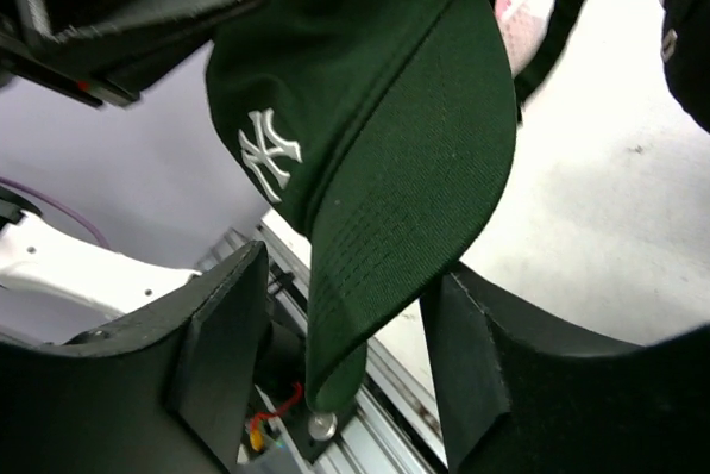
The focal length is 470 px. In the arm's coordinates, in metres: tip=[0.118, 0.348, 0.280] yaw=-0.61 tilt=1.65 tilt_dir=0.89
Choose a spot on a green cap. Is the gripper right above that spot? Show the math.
Green cap: at (362, 92)
Spot straight below the gripper: (333, 245)
Gap right in the picture ≈ 0.024 m
Gap up in the picture ≈ 0.046 m
Picture right, in the arm's axes = (cos(yaw), sin(yaw)) = (cos(-0.61), sin(-0.61)) = (0.820, -0.573)
Picture up, in the arm's axes = (-sin(yaw), cos(yaw)) = (0.573, 0.820)
Move = gap right × picture right + gap up × picture up = 0.024 × (0.820, -0.573) + 0.046 × (0.573, 0.820) = (0.046, 0.024) m
Goal = tip + move = (0.118, 0.348) + (0.046, 0.024) = (0.164, 0.372) m
Length of the move = √(0.046² + 0.024²) = 0.052 m
Lined up (within 0.02 m)? 0.052 ≥ 0.02, so no
